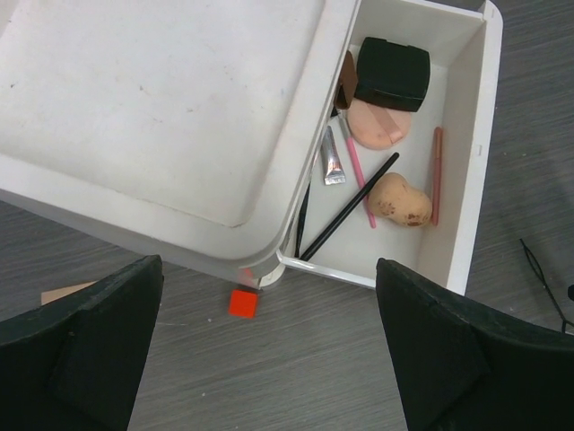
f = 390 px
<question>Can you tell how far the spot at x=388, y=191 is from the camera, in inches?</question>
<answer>12.5 in</answer>
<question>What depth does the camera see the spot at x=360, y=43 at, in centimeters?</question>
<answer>37.5 cm</answer>
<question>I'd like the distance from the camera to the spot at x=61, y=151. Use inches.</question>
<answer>7.6 in</answer>
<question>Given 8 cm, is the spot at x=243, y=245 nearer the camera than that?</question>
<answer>No</answer>
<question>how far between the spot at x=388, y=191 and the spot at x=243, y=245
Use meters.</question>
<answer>0.180 m</answer>
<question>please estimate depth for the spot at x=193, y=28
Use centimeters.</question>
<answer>20.8 cm</answer>
